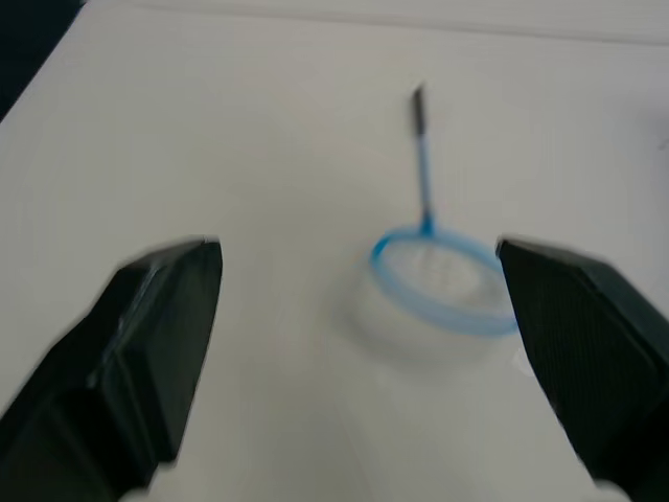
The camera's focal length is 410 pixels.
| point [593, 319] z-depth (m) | 0.065 |
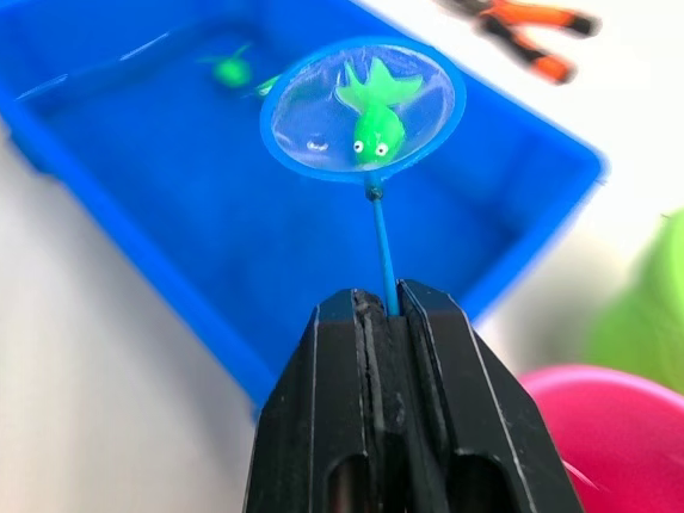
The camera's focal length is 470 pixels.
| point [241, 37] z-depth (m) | 0.340 |
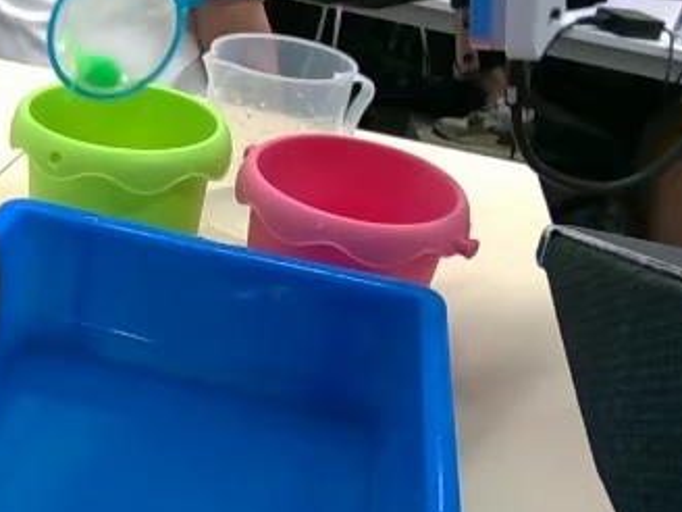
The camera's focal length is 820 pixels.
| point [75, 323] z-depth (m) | 0.357 |
